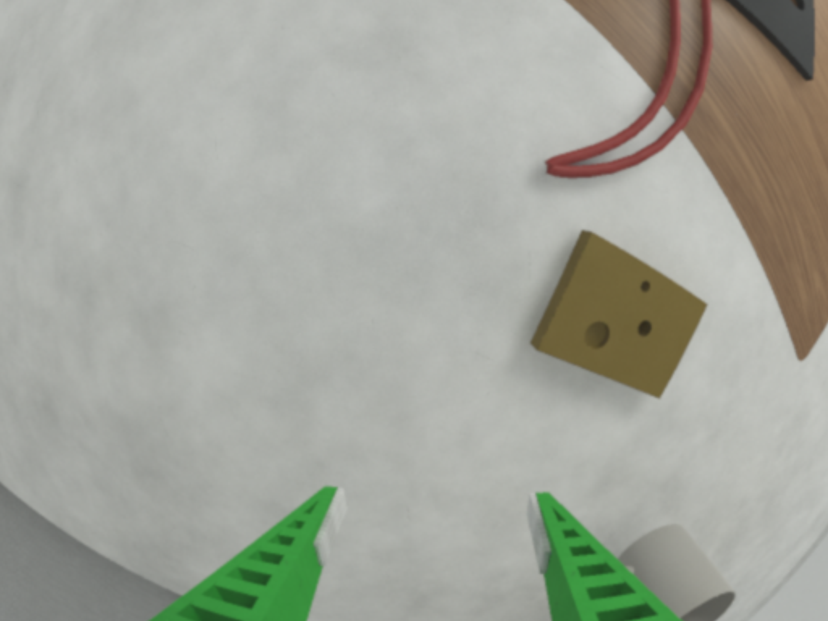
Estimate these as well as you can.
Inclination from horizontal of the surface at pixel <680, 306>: 0 degrees
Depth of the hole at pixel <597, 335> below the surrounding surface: 4 mm
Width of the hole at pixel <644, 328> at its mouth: 9 mm
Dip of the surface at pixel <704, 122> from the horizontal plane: 0 degrees
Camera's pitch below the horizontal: 75 degrees
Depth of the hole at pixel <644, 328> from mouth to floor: 8 mm
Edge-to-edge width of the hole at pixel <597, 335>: 14 mm
